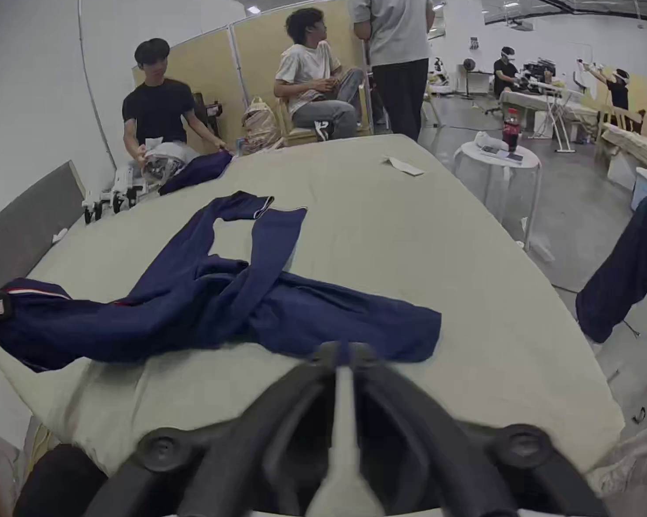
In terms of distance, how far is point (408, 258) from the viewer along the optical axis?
0.365 meters

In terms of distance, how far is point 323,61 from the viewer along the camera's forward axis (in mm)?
1262

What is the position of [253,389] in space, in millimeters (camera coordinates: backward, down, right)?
(-248, 145, -78)

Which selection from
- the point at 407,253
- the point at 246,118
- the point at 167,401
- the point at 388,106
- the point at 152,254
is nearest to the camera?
the point at 167,401

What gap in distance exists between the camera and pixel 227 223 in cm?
55.3

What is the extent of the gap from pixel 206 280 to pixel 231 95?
6.550ft

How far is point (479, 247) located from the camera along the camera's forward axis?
353mm

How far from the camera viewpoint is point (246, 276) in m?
0.336

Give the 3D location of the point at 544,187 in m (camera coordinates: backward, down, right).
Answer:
(-1.304, -0.503, 1.635)

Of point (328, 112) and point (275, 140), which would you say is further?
point (275, 140)

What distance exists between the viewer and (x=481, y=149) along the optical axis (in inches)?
28.40

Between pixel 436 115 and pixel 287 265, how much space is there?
3.501 m

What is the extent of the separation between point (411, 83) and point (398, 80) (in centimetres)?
9.1

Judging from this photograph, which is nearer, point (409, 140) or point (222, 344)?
point (222, 344)

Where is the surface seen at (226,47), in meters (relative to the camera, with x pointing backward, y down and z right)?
(-1.407, -1.642, -0.815)

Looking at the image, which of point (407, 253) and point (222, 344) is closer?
point (222, 344)

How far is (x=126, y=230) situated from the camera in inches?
27.24

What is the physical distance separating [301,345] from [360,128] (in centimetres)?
136.2

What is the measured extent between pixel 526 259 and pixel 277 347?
39.0cm

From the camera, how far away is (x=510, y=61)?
92.69 inches

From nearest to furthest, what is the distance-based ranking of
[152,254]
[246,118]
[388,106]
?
[152,254] → [388,106] → [246,118]

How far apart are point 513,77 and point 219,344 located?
4.715 m

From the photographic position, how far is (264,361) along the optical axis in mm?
274
